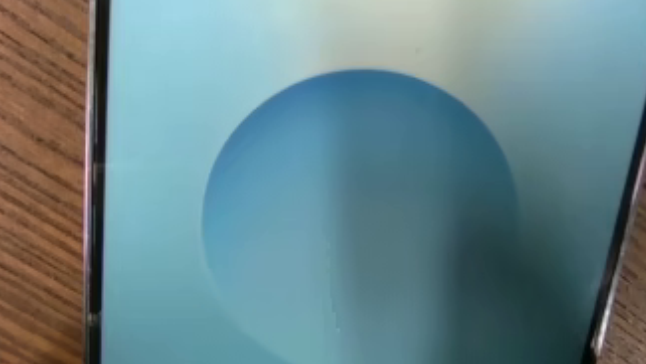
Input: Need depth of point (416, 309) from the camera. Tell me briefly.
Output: Along the camera's viewing axis, point (416, 309) is 8.5 cm out.
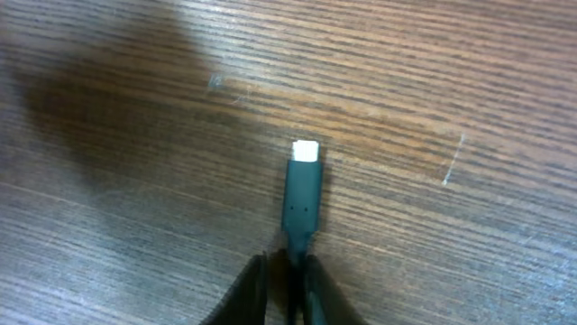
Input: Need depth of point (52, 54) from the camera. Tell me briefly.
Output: Along the camera's viewing axis, point (52, 54) is 11.8 cm out.
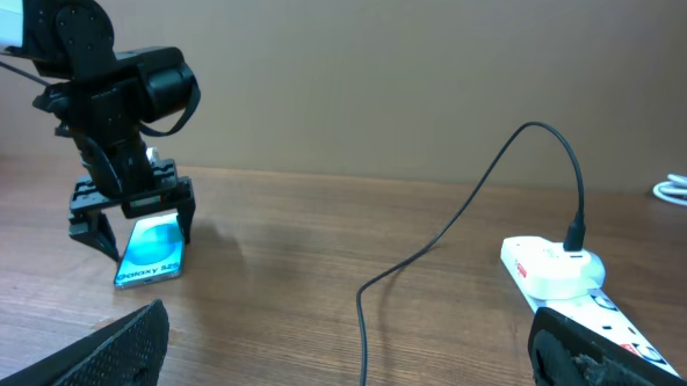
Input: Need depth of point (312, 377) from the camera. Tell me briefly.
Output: Along the camera's viewing axis, point (312, 377) is 29.5 cm out.
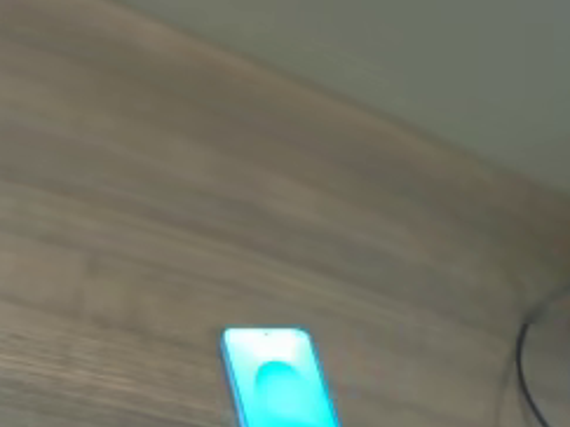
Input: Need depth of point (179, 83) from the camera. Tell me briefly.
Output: Along the camera's viewing axis, point (179, 83) is 64.9 cm out.
